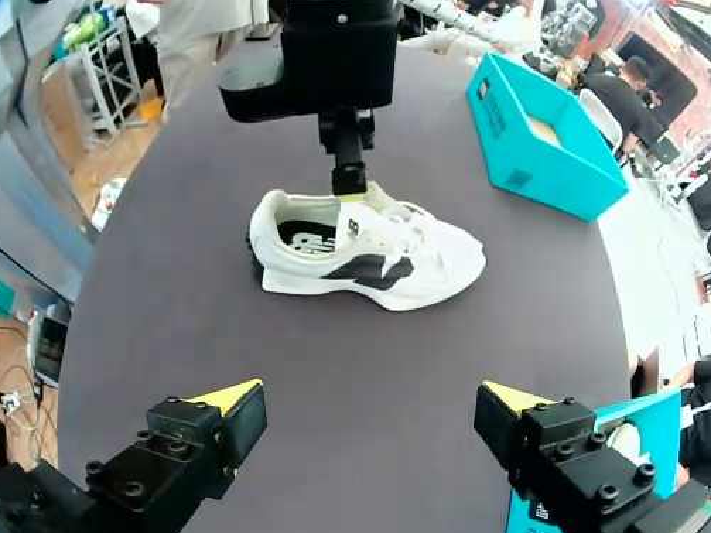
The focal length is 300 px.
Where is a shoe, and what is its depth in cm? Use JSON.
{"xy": [378, 248], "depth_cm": 29.4}
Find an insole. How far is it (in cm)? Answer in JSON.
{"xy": [310, 238], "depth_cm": 33.8}
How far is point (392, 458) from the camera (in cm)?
29.6
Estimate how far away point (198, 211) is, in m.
0.364
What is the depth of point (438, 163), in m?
0.497
